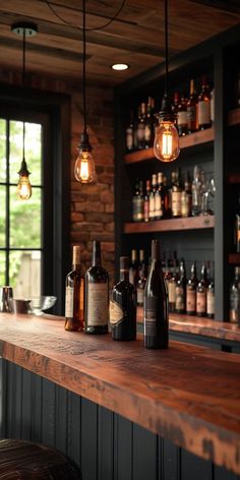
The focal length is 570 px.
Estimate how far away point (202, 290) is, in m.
3.594
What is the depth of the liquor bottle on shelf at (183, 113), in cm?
370.3
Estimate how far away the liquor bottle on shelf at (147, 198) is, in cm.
409.8
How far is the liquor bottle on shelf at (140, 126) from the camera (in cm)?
413.3
